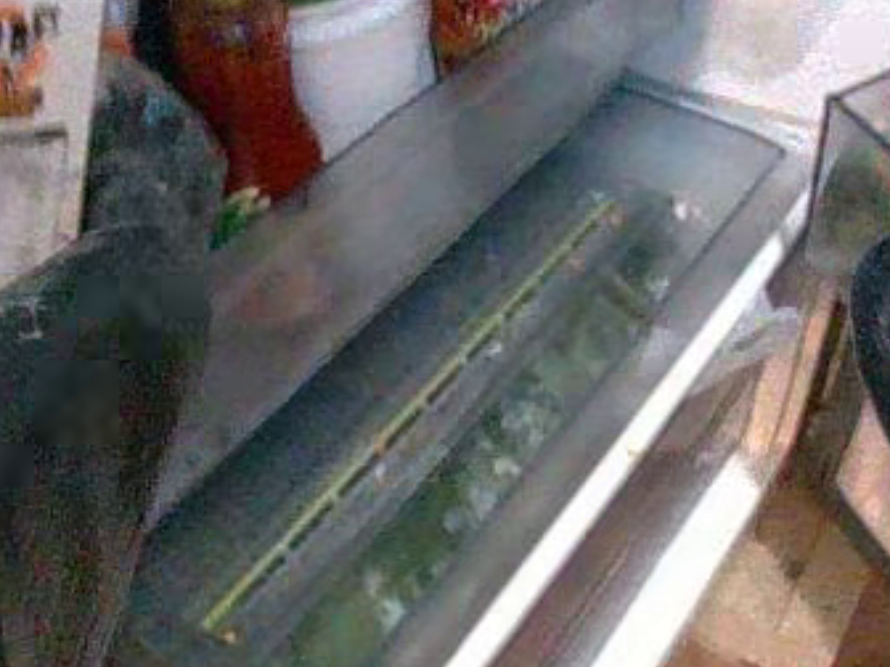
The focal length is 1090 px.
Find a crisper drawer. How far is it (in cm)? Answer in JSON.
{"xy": [332, 591], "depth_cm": 41.1}
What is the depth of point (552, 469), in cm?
45.4
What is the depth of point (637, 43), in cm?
57.0
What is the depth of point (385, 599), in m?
0.411
